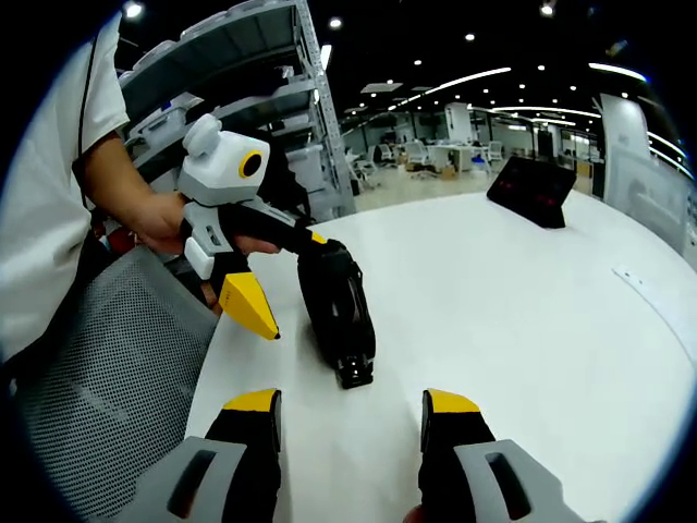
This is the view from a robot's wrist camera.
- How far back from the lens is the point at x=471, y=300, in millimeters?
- 219mm
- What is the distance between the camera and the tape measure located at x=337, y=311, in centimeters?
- 16.9cm
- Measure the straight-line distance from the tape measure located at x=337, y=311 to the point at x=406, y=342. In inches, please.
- 2.9in
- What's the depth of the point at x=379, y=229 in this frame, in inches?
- 17.0in
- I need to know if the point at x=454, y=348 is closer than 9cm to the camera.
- no
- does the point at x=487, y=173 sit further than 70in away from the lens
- yes
